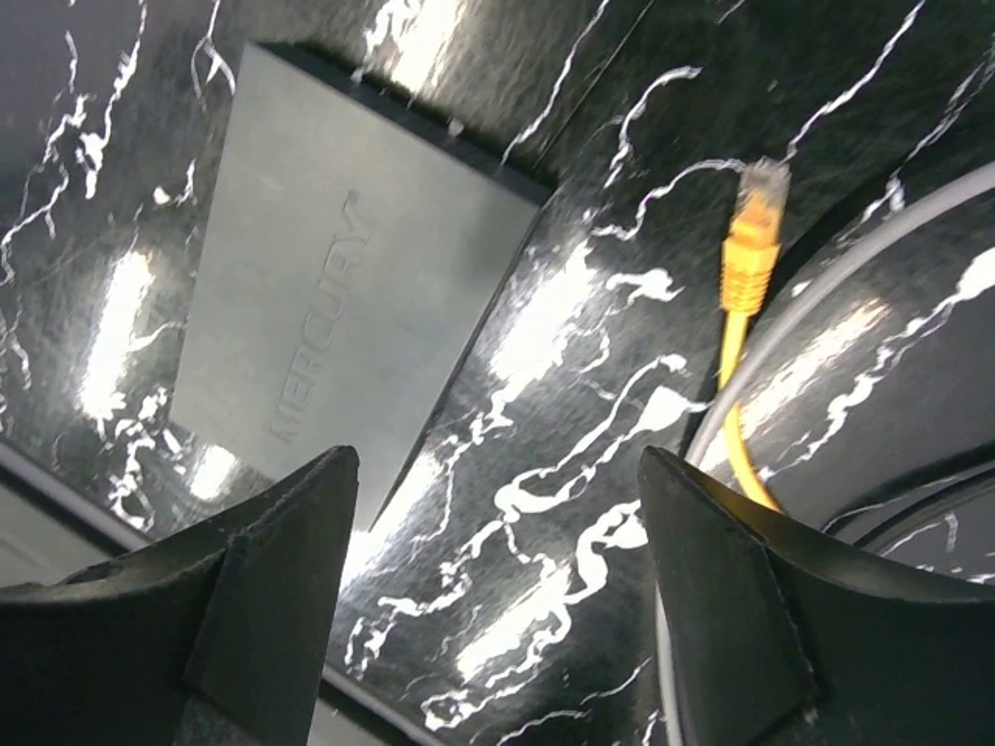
Seen from the camera, does reaching the switch from its right put the hand between the plug and the switch?
yes
If you edit the photo so the plug and the switch trade places, would the switch then be on the right or left of the plug?
right
